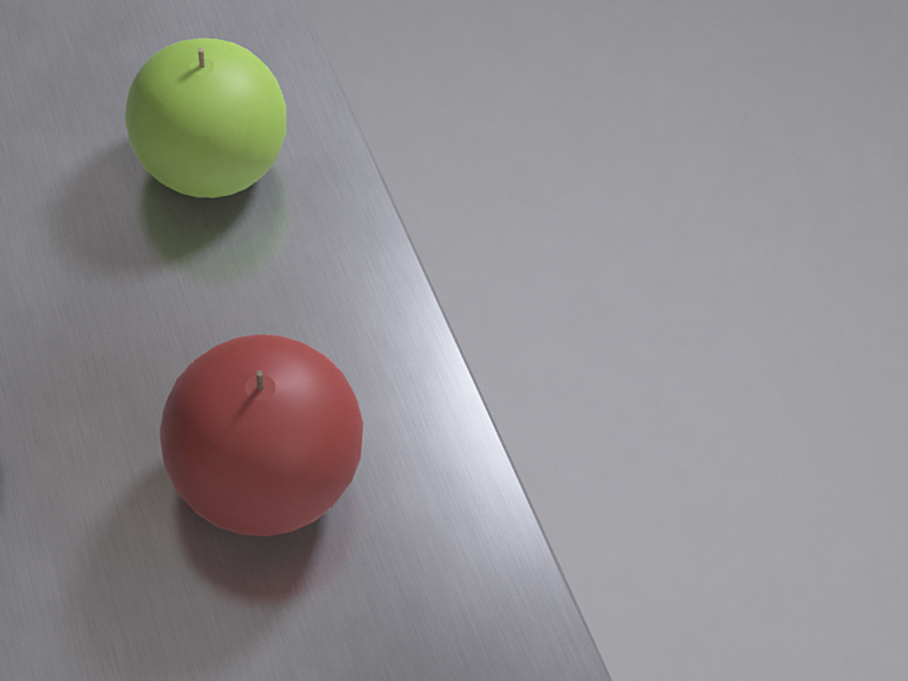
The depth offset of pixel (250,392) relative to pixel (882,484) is -1.017 m.
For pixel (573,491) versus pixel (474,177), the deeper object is pixel (474,177).
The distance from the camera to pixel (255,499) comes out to 0.490 m.
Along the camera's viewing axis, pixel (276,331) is 0.592 m out.
